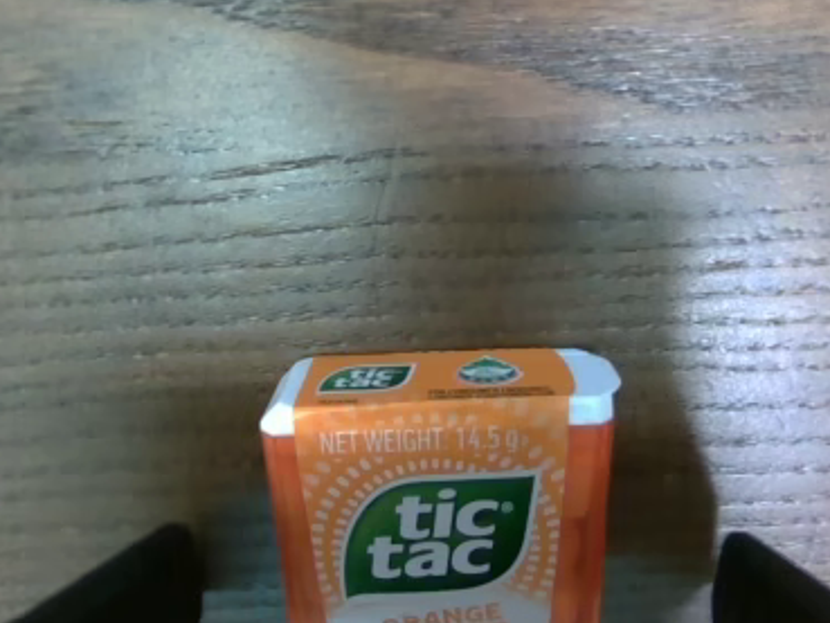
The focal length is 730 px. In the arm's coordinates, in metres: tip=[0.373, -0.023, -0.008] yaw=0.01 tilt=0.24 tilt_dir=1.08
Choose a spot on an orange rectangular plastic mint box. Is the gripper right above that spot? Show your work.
Orange rectangular plastic mint box: pixel (439, 529)
Spot straight below the gripper: (442, 575)
Error right in the picture ~ -0.001 m
Error up in the picture ~ 0.015 m
Picture right, in the arm's axes = (cos(yaw), sin(yaw)) = (cos(0.01), sin(0.01)) = (1.000, 0.010)
Picture up, in the arm's axes = (-sin(yaw), cos(yaw)) = (-0.010, 1.000)
Move = error right * picture right + error up * picture up = -0.001 * (1.000, 0.010) + 0.015 * (-0.010, 1.000) = (-0.001, 0.015) m
Target = tip + move = (0.373, -0.023) + (-0.001, 0.015) = (0.372, -0.008) m
Distance to move = sqrt((-0.001)**2 + 0.015**2) = 0.015 m
Lined up (within 0.02 m)? 0.015 < 0.02, so yes
